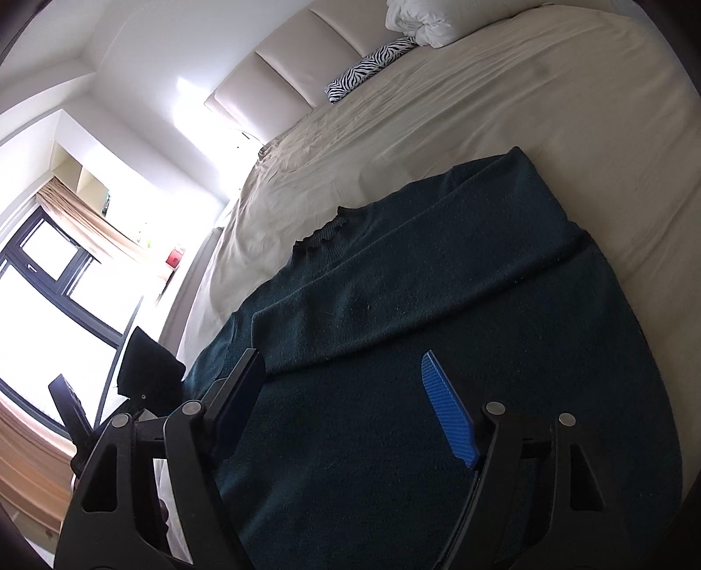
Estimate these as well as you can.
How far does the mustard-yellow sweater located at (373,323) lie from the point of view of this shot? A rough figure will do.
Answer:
There isn't a mustard-yellow sweater in this view.
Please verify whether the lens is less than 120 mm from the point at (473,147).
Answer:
No
